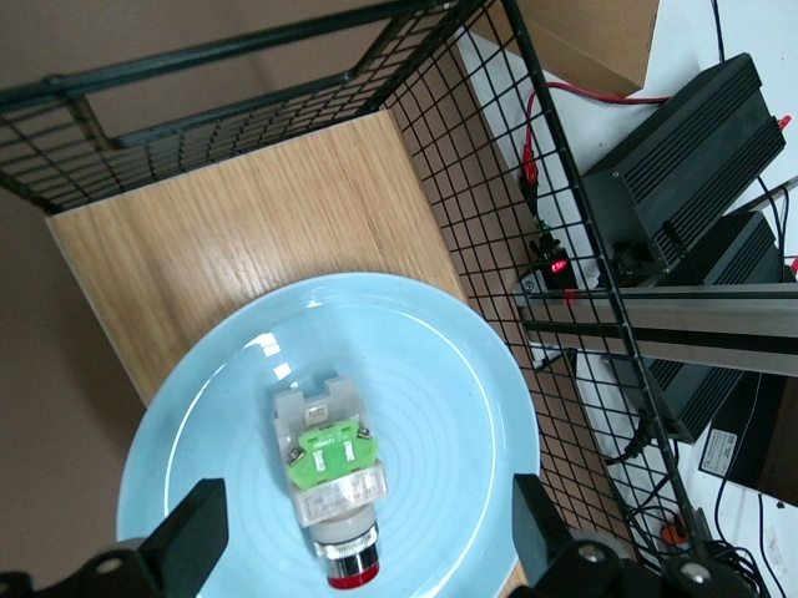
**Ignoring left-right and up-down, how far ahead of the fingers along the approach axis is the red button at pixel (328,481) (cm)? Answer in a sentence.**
Along where the gripper points, the separation between its tips and the red button at pixel (328,481) is 2.1 centimeters.

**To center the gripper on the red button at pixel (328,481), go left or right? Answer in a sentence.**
For alignment with the red button at pixel (328,481), the direction of travel is left.

